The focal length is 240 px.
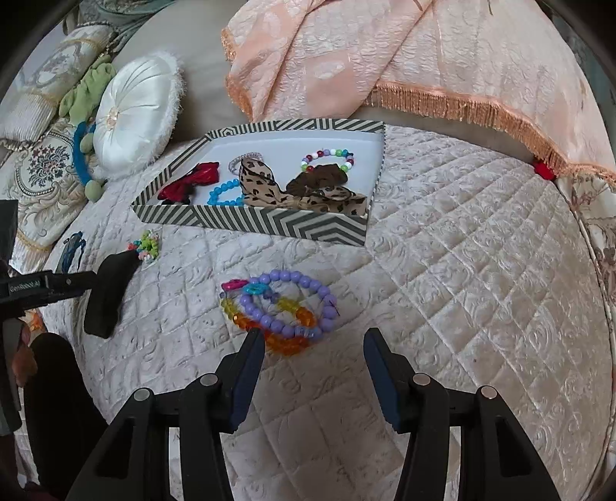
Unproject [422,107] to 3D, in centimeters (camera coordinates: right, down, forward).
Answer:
(19.4, -28.4, 30.1)

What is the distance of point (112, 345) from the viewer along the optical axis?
0.572 ft

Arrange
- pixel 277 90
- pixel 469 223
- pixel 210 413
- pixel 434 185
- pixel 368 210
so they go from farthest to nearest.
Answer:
pixel 277 90 → pixel 434 185 → pixel 469 223 → pixel 368 210 → pixel 210 413

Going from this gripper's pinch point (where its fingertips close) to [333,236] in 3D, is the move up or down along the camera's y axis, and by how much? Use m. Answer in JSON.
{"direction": "up", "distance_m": 0.068}

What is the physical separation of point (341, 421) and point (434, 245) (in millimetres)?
165

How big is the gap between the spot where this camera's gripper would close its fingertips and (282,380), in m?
0.04

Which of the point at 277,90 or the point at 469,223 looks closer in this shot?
the point at 469,223

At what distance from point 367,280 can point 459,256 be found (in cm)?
9.1

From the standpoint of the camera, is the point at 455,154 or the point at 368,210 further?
the point at 455,154

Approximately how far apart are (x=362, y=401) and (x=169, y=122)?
0.62 metres

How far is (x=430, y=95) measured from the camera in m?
0.28

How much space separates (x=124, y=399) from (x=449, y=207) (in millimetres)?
381

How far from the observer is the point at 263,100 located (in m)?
0.38

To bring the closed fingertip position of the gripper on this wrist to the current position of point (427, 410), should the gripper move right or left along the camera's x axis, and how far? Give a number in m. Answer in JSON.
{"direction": "right", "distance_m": 0.035}

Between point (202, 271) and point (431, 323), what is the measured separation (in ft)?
0.67

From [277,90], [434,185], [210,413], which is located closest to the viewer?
[210,413]

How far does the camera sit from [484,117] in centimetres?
25.4

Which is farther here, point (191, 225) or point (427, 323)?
point (191, 225)

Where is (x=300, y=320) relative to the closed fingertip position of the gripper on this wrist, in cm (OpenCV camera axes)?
(-0.8, -0.3, 3.4)

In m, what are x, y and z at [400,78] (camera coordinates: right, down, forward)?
(0.151, -0.325, 0.275)

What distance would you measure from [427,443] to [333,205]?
175mm

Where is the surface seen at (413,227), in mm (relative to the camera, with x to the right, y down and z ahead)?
(99, -43, 209)

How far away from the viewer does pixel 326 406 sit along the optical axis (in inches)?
5.15

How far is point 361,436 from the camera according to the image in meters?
0.12

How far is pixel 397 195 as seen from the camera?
24.0 cm

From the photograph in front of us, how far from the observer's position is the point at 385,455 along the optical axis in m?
0.10

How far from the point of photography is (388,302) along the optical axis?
0.17m
